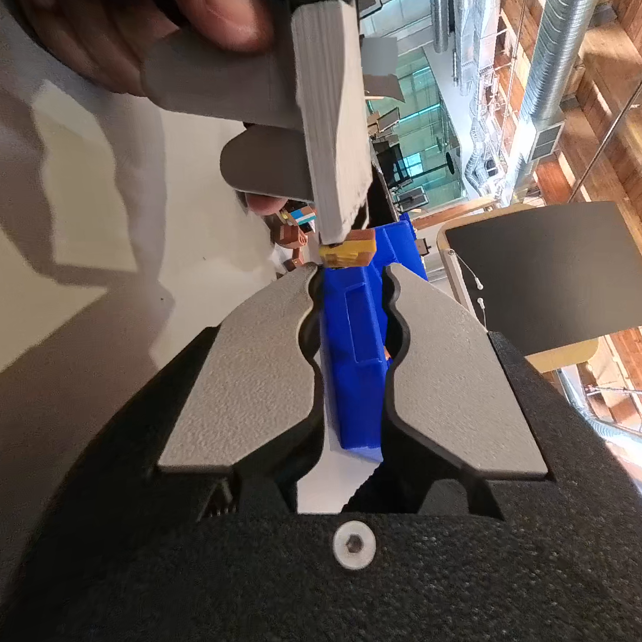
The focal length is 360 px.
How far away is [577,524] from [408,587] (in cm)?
3.0

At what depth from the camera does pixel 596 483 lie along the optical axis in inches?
2.38

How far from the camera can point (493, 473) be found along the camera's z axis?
63 mm

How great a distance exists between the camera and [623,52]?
3.057m

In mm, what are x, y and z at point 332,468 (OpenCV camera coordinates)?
(10, 104, 270)

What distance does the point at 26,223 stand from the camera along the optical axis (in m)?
0.115

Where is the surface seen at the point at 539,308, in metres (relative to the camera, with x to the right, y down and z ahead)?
(0.428, -0.026, 0.673)

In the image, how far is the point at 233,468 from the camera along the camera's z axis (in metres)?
0.067

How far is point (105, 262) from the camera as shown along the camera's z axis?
0.448 feet

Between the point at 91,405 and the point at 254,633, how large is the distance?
96 millimetres

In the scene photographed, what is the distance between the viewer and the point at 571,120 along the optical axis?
14.183 feet

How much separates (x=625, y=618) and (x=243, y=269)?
21.6 centimetres

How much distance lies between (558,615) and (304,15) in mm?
119

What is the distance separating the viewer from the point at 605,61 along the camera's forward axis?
3.114 meters

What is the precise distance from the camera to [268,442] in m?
0.070

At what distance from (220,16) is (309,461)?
10.6 cm

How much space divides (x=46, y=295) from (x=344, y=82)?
4.09 inches

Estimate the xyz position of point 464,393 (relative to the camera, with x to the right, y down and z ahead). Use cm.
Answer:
(3.1, 1.5, 7.7)
